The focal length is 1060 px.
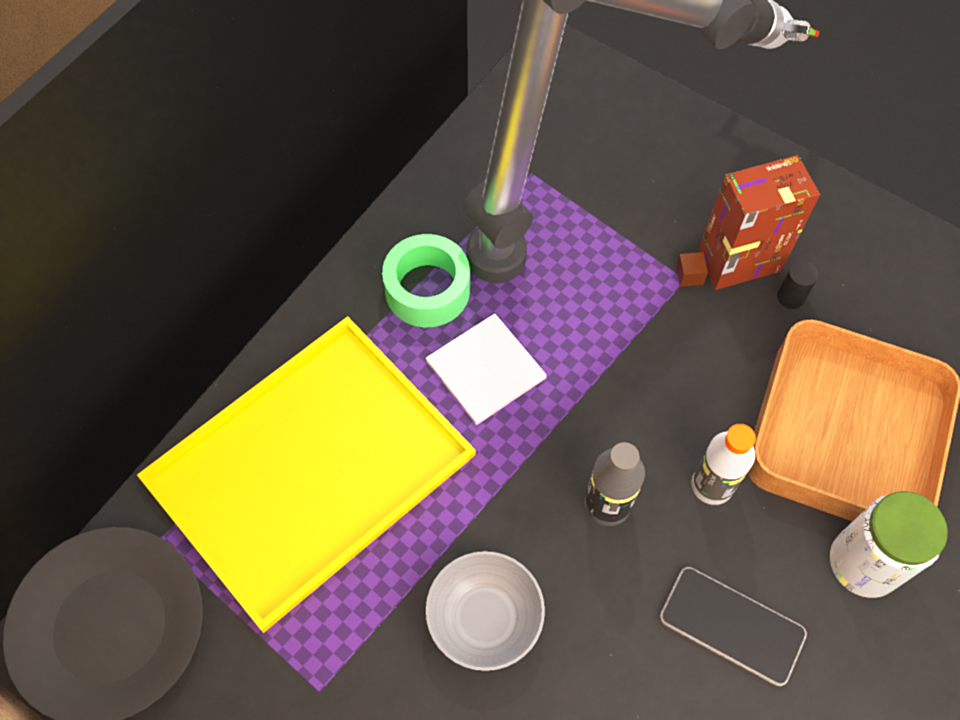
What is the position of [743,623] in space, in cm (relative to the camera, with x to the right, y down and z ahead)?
(29.5, 29.5, 119.2)

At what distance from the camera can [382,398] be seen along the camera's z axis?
1316 millimetres

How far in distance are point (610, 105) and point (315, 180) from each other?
449mm

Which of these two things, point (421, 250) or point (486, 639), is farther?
point (421, 250)

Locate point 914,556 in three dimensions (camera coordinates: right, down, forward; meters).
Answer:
(0.444, 0.201, 1.087)

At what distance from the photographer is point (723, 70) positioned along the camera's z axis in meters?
2.36

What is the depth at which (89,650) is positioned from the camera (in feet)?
3.87

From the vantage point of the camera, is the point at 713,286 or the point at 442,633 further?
the point at 713,286

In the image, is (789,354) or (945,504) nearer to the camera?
(945,504)

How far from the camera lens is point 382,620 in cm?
119.9

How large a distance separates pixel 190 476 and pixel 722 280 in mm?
708

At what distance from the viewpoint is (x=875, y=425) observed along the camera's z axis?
1.30 metres

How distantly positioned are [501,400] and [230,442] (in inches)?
13.12

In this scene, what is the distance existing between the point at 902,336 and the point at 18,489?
1.15 m

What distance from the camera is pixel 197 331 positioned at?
60.26 inches

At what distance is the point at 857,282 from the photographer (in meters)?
1.40

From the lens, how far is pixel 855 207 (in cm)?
144.8

